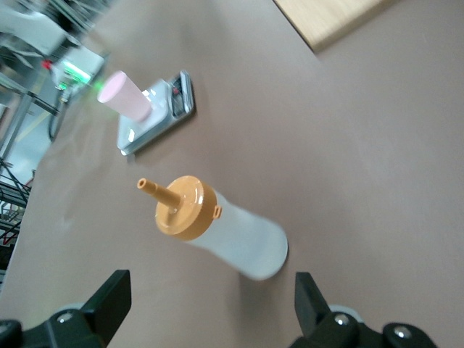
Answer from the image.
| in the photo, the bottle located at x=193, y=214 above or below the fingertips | Above |
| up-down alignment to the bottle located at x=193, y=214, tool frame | 23 millimeters up |
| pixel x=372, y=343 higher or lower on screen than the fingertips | Lower |
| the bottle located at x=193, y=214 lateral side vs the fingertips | Left |
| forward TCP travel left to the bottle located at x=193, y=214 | 55 millimeters |
